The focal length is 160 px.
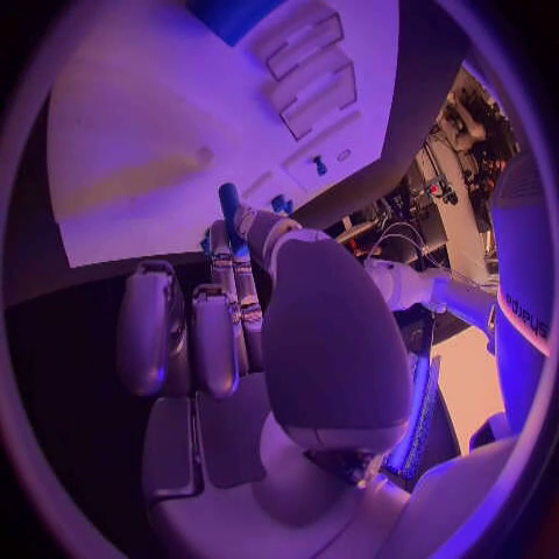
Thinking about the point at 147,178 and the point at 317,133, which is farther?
the point at 317,133

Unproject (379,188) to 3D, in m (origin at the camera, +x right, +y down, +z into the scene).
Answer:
(0.344, -0.243, 0.429)

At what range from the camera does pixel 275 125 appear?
0.124 metres

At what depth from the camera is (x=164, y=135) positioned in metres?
0.081

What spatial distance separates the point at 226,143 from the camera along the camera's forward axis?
0.397ft

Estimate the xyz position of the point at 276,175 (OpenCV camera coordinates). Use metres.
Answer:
(0.000, -0.112, 0.196)

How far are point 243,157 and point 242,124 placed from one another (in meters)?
0.039

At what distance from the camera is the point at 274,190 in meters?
0.226

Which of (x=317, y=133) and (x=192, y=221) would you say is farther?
(x=192, y=221)

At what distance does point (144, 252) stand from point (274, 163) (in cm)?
22.2

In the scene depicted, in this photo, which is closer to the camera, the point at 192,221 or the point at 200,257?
the point at 192,221

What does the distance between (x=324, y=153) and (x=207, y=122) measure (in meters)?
0.151

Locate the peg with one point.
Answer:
(230, 207)

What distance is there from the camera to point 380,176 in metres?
0.340

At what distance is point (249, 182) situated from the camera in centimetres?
18.9

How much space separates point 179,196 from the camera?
14.8cm

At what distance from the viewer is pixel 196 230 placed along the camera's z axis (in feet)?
0.756

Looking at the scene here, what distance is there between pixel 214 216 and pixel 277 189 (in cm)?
10.2
